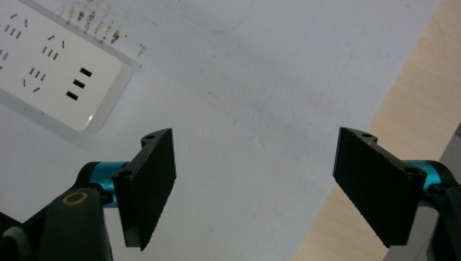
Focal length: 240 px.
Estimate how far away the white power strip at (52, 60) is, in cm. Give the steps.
Real span ≈ 8.4 cm
Edge pixels: (28, 102), (70, 30)
Span in pixels = √((70 − 28)² + (102 − 30)²) = 83 px
Depth = focal length × real span / span in pixels = 240 × 8.4 / 83 = 24.3 cm
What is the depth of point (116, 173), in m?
0.067
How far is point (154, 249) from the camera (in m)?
0.273
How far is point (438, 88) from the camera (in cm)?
28.4
